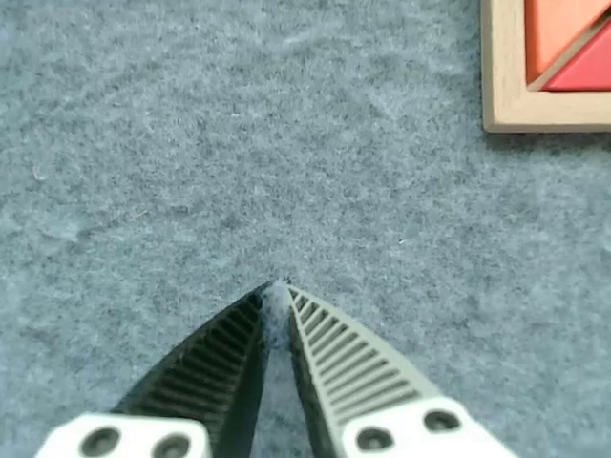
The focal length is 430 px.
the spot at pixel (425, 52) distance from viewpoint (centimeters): 14
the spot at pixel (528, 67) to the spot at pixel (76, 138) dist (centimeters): 14
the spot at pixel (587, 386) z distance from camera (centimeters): 13
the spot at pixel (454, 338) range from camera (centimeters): 13
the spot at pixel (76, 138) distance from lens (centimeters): 14
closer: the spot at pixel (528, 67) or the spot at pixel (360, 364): spot at pixel (360, 364)
